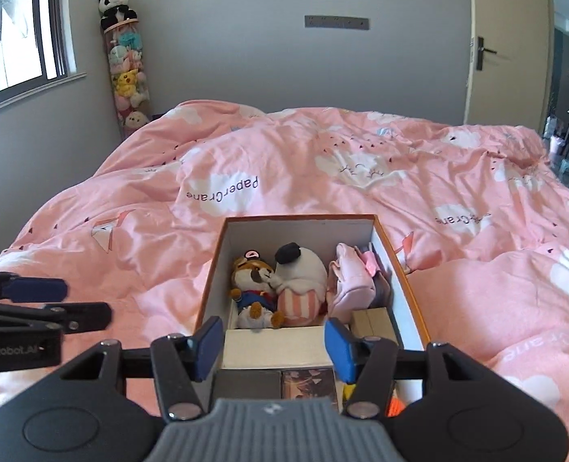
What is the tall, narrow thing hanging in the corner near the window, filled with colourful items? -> It is a hanging see-through holder stuffed with plush toys.
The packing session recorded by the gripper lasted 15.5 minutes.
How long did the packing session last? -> 15.5 minutes
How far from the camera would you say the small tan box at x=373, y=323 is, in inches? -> 12.9 in
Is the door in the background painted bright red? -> No, the door is a pale off-white colour.
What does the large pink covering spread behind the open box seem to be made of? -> Soft fabric
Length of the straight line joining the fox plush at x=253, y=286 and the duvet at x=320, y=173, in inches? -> 15.6 in
